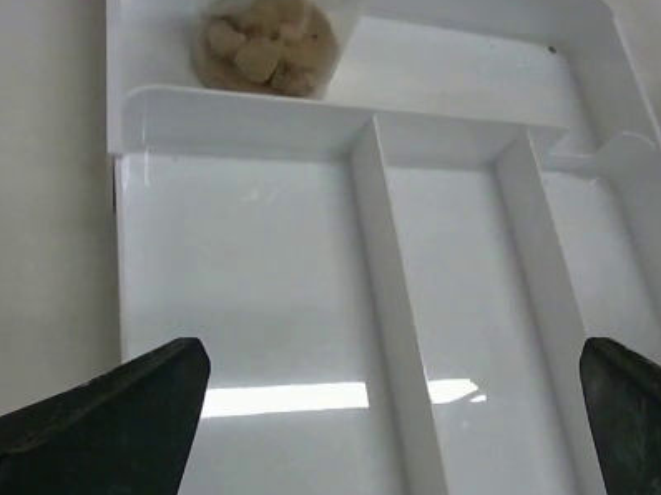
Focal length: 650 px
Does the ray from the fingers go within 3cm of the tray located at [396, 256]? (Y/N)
N.
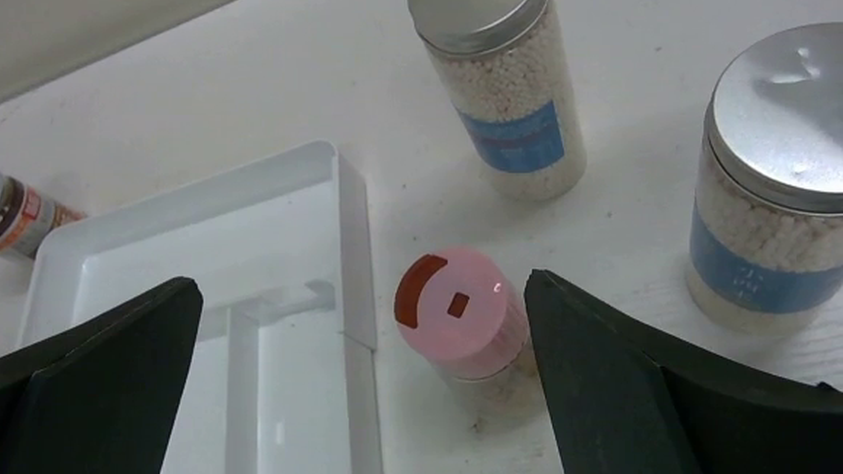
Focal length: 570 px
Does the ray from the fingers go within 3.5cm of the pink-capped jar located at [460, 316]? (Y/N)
N.
